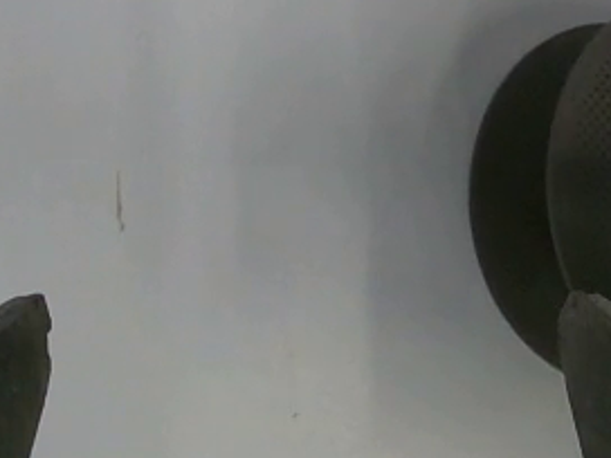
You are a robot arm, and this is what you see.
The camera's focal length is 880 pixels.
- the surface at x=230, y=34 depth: 40 cm
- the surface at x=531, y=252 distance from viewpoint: 41 cm
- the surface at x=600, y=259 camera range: 39 cm
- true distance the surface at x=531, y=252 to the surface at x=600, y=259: 3 cm
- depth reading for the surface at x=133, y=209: 38 cm
